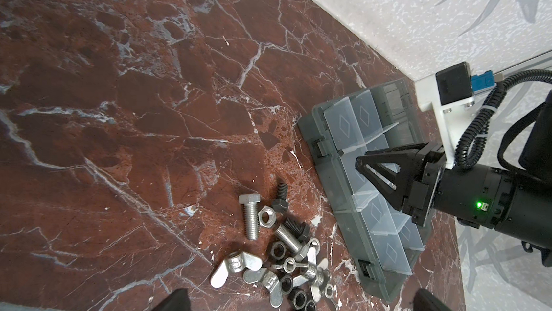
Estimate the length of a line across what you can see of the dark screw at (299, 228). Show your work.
True size ≈ 3.8 cm
Endpoints: (287, 216), (308, 237)
Apparent size = sqrt((308 - 287)^2 + (237 - 216)^2) = 30 px
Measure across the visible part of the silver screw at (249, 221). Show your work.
True size ≈ 5.0 cm
Endpoints: (249, 194), (249, 239)
Apparent size = 239 - 194 = 45 px
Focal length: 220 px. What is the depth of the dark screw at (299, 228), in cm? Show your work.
Depth = focal length * true size / apparent size = 220 * 3.8 / 30 = 27.9 cm
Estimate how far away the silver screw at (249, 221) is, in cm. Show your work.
Depth = focal length * true size / apparent size = 220 * 5.0 / 45 = 24.4 cm
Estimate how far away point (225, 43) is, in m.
0.282
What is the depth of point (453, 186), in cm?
22.4
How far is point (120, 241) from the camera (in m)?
0.192
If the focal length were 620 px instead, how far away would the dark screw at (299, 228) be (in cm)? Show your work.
Depth = focal length * true size / apparent size = 620 * 3.8 / 30 = 78.5 cm
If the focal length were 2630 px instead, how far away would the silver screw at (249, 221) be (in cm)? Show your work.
Depth = focal length * true size / apparent size = 2630 * 5.0 / 45 = 292.2 cm
